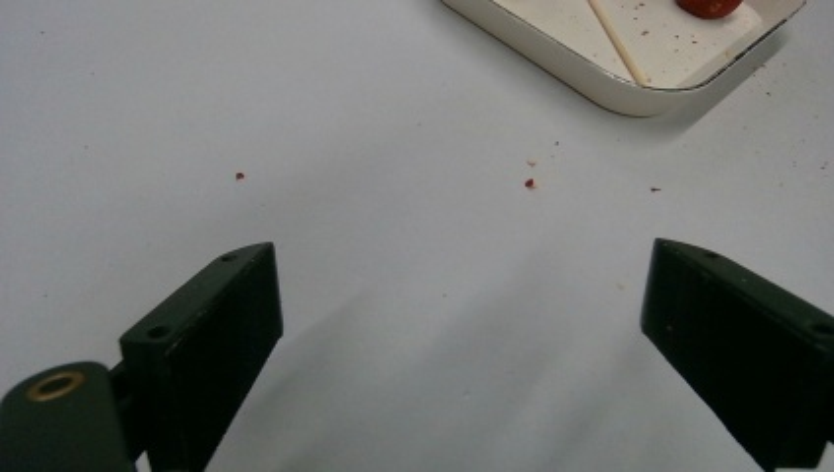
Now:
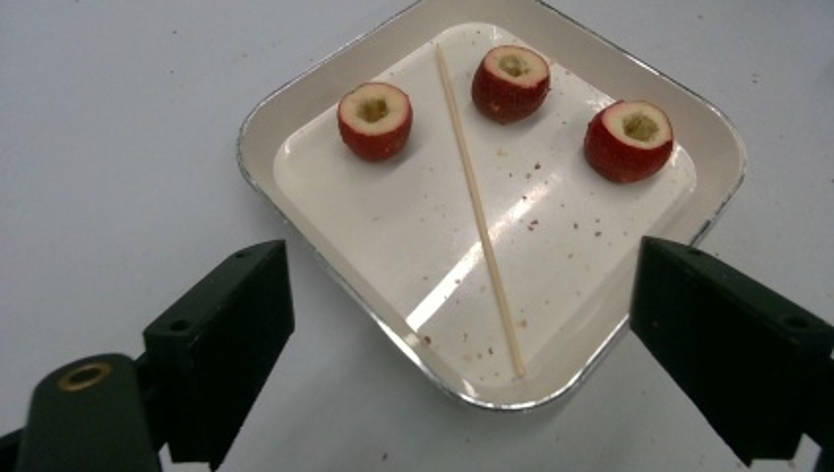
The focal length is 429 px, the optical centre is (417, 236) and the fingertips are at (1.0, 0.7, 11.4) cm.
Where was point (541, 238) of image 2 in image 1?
[653, 40]
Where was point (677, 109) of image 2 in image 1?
out of view
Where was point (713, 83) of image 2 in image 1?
out of view
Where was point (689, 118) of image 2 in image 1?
out of view
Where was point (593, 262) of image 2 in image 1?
[693, 55]
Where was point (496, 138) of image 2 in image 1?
out of view
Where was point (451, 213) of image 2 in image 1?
[582, 20]
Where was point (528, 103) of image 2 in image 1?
out of view
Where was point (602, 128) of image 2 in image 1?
out of view
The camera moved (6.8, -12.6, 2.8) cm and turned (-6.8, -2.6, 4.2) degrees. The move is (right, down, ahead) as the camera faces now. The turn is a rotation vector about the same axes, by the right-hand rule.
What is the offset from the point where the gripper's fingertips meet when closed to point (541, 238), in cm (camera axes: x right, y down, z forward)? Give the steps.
In image 1: (653, 40)
Lens distortion: small
Without the rotation = (653, 40) rotated by (6.8, 2.6, -4.2) degrees = (678, -52)
Parallax in y = -52 - 238 = -290 px
Pixels from centre = -52 - 236 = -288 px
Depth = (focal length * move down - pixels from centre * move ahead) / parallax = (429 * (-12.6) - (-288) * 2.8) / (-290) = (-5405.4 - (-806.4)) / (-290) = -4599 / (-290) = 15.9 cm
Right of the camera = (x - centre x) * depth / focal length = (541 - 417) * 15.9 / 429 = 4.6 cm
Down from the camera = (y - centre y) * depth / focal length = (238 - 236) * 15.9 / 429 = 0.1 cm
From the fingertips = (right, down, depth) - fingertips = (4.6, 0.1, 15.9) - (1.0, 0.7, 11.4) = (3.6, -0.6, 4.5) cm
Between the fingers? no
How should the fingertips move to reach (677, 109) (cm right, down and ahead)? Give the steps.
In image 1: out of view, so can't triangulate
Depth by eye: about 17.3 cm
Right of the camera = (x - centre x) * depth / focal length = (677 - 417) * 17.3 / 429 = 10.5 cm
Down from the camera = (y - centre y) * depth / focal length = (109 - 236) * 17.3 / 429 = -5.1 cm
From the fingertips = (right, down, depth) - fingertips = (10.5, -5.1, 17.3) - (1.0, 0.7, 11.4) = (9.5, -5.8, 5.9) cm
Between the fingers? no
